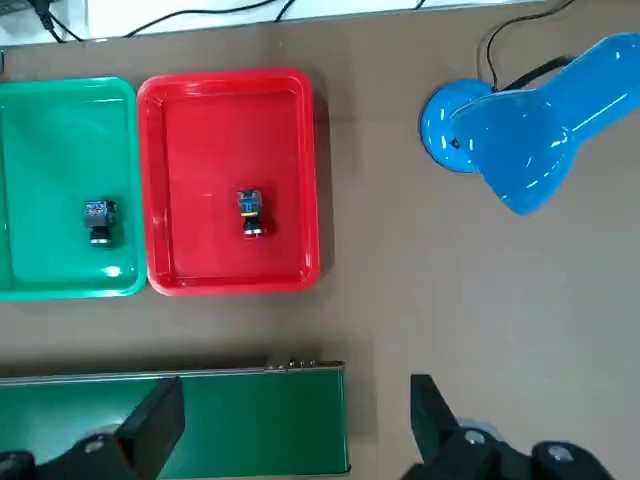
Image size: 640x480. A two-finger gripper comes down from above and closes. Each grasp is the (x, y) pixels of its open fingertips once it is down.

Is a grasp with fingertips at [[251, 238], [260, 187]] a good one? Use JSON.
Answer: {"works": true}

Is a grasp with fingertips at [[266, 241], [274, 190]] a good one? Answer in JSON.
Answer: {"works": false, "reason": "slips"}

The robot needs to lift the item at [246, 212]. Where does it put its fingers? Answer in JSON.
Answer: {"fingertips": [[237, 215], [269, 212]]}

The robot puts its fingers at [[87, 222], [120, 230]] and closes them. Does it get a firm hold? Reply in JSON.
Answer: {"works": true}

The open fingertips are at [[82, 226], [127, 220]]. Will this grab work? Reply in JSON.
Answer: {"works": true}

